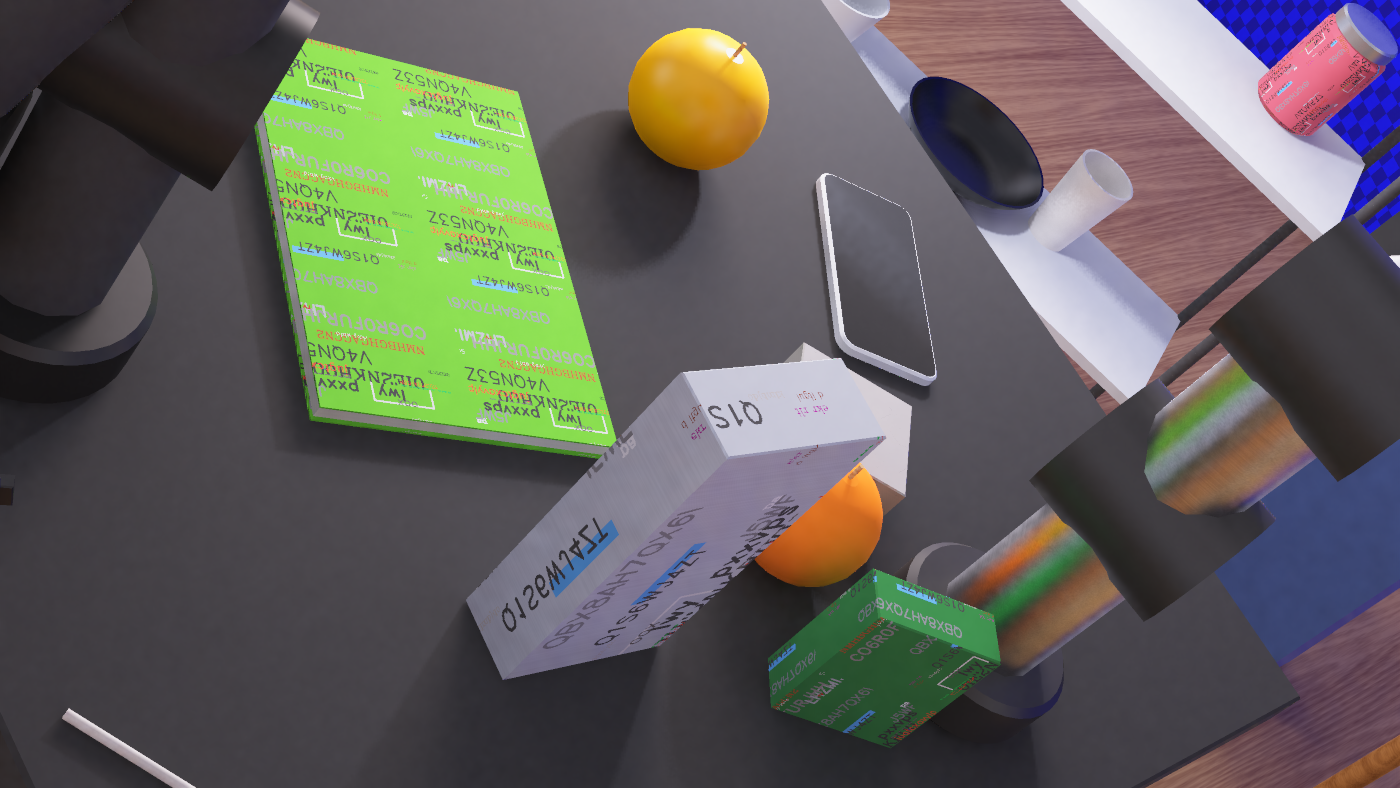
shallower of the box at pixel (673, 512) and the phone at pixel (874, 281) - the box
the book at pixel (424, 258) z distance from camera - 100.5 centimeters
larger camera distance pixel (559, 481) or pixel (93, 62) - pixel (559, 481)
